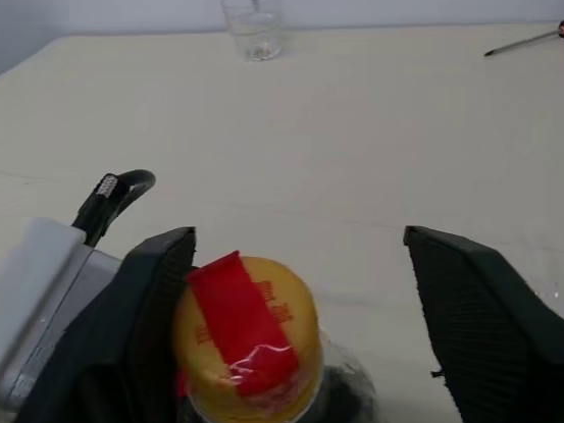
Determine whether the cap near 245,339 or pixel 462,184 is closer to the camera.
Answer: cap near 245,339
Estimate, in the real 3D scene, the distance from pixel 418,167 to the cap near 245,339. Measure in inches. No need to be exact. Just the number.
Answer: 13
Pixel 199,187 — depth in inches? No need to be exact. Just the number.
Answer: 15
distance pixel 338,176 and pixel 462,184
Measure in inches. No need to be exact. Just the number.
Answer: 4
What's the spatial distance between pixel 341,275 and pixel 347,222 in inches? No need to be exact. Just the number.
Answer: 2
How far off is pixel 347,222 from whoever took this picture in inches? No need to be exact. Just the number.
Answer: 13
